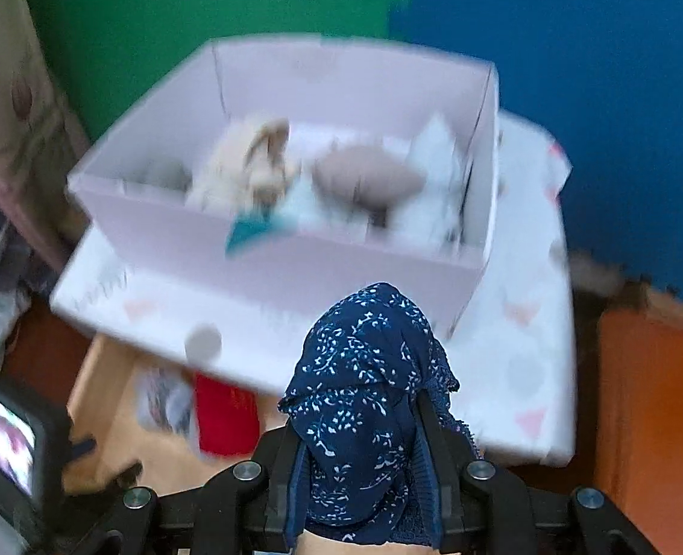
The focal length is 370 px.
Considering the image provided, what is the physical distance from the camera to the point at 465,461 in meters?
0.080

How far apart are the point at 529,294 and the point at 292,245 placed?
0.677 feet

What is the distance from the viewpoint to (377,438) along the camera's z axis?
0.291 ft

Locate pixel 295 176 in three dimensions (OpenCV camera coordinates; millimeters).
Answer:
(-37, -82, 293)

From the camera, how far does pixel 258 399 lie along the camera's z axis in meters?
0.383

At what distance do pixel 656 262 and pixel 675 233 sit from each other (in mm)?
82

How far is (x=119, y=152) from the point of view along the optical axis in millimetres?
258

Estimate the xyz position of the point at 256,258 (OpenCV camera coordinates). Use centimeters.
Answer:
(-5.3, -1.2, 22.8)

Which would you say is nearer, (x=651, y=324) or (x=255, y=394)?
(x=651, y=324)

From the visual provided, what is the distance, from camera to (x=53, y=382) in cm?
70.1

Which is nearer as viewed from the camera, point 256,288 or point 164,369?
point 256,288

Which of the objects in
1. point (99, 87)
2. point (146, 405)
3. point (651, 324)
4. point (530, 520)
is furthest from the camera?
point (99, 87)

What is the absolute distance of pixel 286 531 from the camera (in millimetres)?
62

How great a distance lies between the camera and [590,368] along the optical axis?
0.283 metres

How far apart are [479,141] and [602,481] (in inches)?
11.25

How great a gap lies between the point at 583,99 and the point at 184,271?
491 millimetres

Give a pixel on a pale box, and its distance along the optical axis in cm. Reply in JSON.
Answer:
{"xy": [304, 251], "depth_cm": 20.4}

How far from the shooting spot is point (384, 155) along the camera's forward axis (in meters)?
0.269
